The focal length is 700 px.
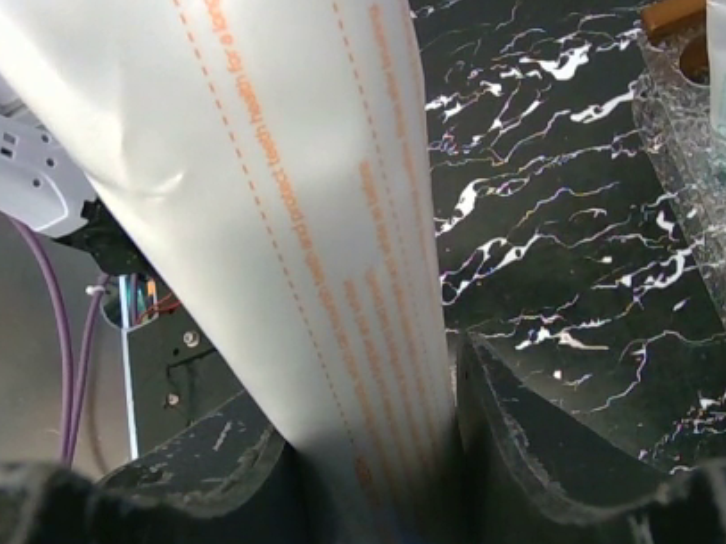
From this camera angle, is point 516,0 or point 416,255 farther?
point 516,0

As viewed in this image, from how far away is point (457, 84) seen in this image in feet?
1.965

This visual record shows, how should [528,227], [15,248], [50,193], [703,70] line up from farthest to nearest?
1. [15,248]
2. [528,227]
3. [50,193]
4. [703,70]

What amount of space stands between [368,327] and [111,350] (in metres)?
0.632

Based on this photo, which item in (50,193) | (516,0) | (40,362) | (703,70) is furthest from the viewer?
(40,362)

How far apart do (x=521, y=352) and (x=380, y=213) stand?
0.443 m

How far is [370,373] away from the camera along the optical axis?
9.1 cm

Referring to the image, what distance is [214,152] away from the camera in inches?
2.68

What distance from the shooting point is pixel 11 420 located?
693 millimetres

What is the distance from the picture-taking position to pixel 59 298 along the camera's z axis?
0.713 metres

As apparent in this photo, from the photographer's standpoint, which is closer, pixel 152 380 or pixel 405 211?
pixel 405 211

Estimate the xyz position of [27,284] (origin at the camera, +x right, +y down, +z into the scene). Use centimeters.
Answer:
(-34.8, 1.3, 74.5)

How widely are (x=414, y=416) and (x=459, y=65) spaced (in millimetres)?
548

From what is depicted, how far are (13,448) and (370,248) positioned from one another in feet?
2.315

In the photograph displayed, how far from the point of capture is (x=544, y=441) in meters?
0.096

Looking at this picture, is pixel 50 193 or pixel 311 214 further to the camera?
pixel 50 193

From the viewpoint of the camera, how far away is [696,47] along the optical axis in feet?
1.450

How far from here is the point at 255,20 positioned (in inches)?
2.44

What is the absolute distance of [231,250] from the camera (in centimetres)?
7.5

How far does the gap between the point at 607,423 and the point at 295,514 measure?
4.8cm

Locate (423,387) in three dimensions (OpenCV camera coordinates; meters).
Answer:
(0.009, 0.016, 0.098)

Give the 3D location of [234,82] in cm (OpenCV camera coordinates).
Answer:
(-1.2, -1.7, 6.4)

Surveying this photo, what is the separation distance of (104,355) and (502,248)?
38.7cm
